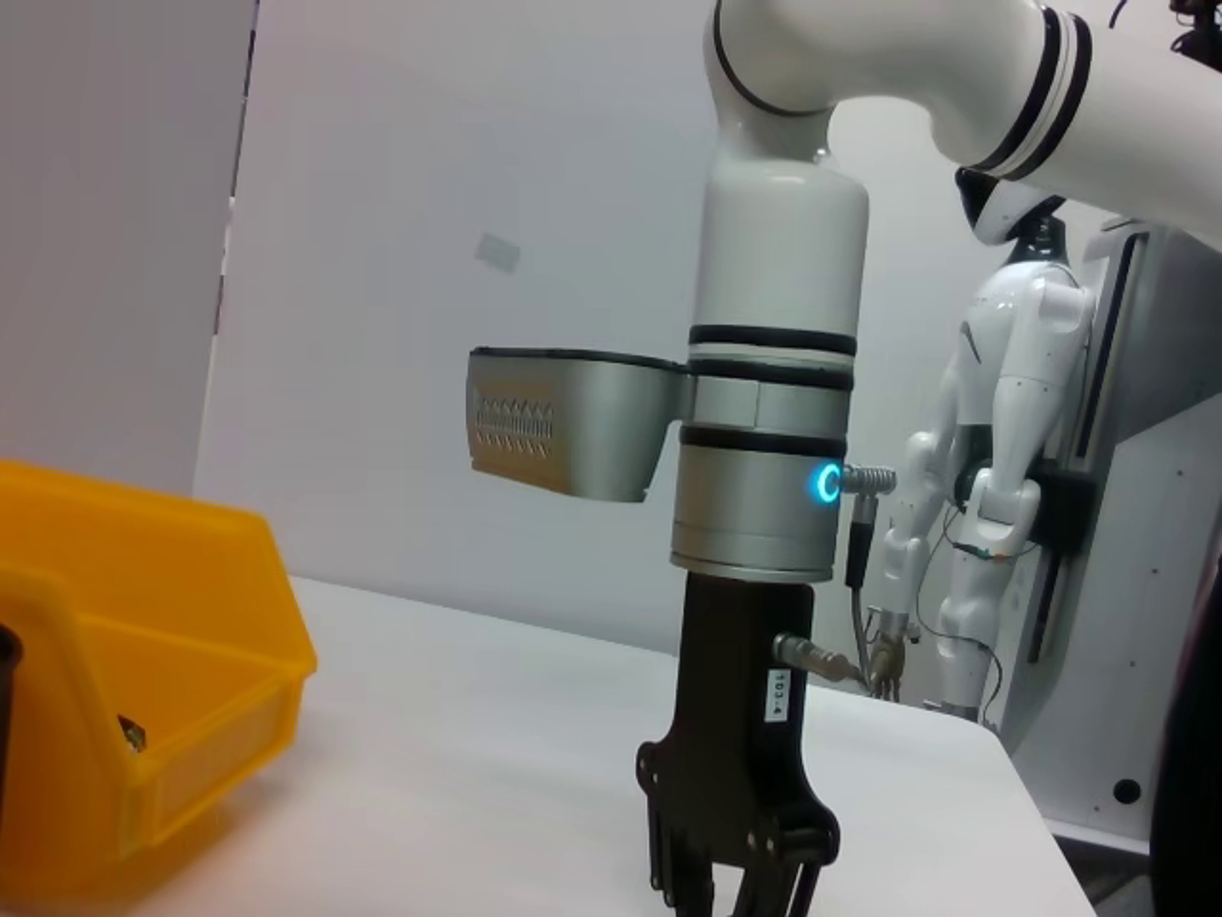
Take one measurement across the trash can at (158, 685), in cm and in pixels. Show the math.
Physical size ≈ 16.1 cm
Edge pixels: (158, 493), (158, 877)
Size in pixels = 877 - 493 = 384 px
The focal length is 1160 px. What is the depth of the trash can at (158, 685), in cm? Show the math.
Distance from the camera = focal length · physical size / size in pixels = 1160 · 16.1 / 384 = 48.6 cm
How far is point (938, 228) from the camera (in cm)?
232.0
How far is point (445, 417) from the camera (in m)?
0.846
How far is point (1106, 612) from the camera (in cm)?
194.8
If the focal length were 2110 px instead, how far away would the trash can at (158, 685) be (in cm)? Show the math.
Distance from the camera = focal length · physical size / size in pixels = 2110 · 16.1 / 384 = 88.5 cm
